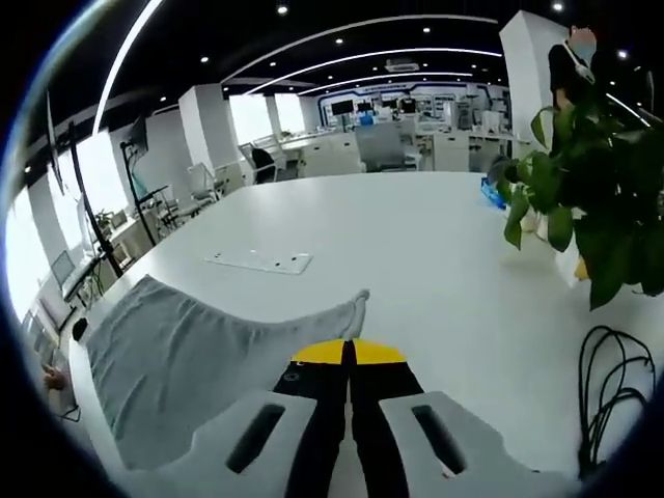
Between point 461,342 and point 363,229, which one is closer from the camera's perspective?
point 461,342

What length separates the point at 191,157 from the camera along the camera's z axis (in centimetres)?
357.6

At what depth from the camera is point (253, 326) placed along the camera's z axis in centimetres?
27.7

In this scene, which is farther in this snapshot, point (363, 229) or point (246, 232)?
point (246, 232)

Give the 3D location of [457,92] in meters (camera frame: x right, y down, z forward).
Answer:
(3.337, -4.439, 4.762)

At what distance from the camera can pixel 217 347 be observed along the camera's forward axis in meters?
0.248

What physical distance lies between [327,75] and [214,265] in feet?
22.496

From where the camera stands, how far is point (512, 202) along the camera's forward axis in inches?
10.45

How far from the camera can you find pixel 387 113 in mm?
2754

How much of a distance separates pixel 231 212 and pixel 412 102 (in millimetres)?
5319

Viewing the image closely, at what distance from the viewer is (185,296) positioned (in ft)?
1.156

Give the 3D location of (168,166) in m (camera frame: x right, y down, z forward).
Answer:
(-3.703, -1.606, 3.332)

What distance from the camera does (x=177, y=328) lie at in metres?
0.277

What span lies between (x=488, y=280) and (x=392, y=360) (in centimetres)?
27.7

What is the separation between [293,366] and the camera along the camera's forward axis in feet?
0.261

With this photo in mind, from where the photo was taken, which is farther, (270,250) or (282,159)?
(282,159)

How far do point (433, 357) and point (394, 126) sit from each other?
7.517 feet
